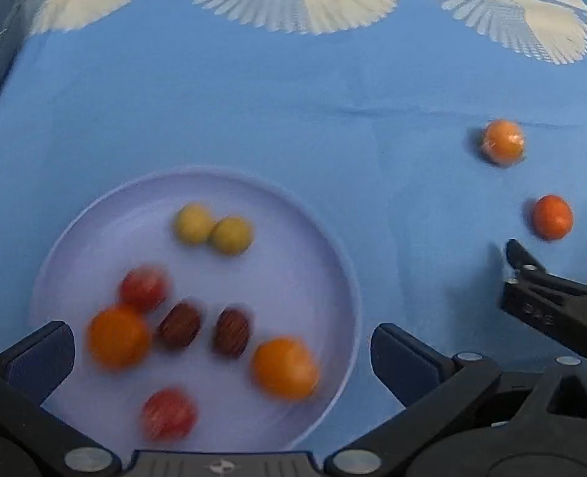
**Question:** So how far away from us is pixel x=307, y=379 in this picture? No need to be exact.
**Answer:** Roughly 25cm.

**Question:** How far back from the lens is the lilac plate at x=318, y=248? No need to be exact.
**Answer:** The camera is 30cm from the lilac plate at x=318, y=248.

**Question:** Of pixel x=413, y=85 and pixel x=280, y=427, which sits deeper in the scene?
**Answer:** Pixel x=413, y=85.

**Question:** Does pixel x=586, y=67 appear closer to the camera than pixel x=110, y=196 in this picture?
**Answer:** No

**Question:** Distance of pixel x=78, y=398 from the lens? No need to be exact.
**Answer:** Maybe 24cm.

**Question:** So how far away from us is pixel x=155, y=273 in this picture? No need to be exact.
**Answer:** The camera is 27cm from pixel x=155, y=273.

